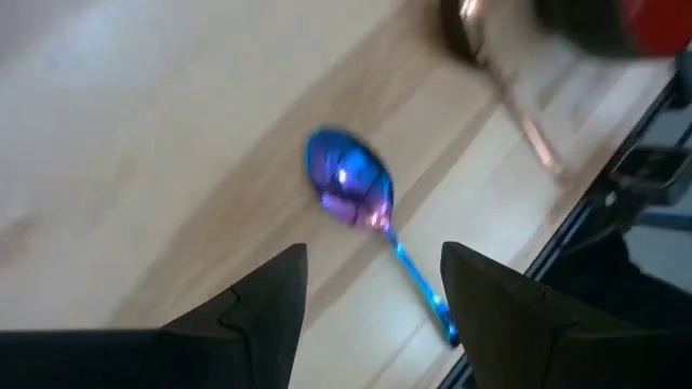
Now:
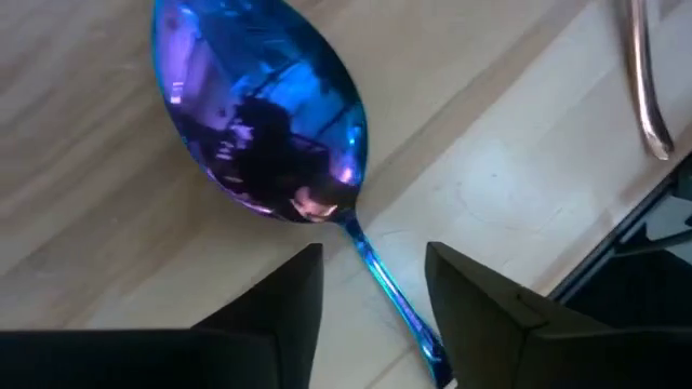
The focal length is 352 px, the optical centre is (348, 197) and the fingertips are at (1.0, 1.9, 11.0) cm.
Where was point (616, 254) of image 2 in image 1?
[562, 251]
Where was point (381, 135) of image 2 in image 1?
[400, 182]
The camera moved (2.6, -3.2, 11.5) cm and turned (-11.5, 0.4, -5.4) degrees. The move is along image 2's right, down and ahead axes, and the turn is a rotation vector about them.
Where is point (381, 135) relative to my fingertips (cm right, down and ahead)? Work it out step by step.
Same point in image 1: (400, 182)
Lens distortion: small
With the camera's turn undone = (400, 182) rotated by (11.5, -0.4, 5.4) degrees = (404, 115)
Parallax in x = 404 - 381 = 23 px
Pixels from centre = 404 - 348 = 56 px
Depth = (focal length · move right - pixels from centre · move ahead) / parallax = (352 · 2.6 - 56 · 11.5) / 23 = (915.2 - 644) / 23 = 271.2 / 23 = 11.8 cm
Right of the camera = (x - centre x) · depth / focal length = (381 - 348) · 11.8 / 352 = 1.1 cm
Down from the camera = (y - centre y) · depth / focal length = (135 - 197) · 11.8 / 352 = -2.1 cm
Offset = (right, down, depth) - fingertips = (1.1, -2.1, 11.8) - (1.0, 1.9, 11.0) = (0.1, -4.0, 0.8) cm
If I closed now, would that point be between the fingertips? no
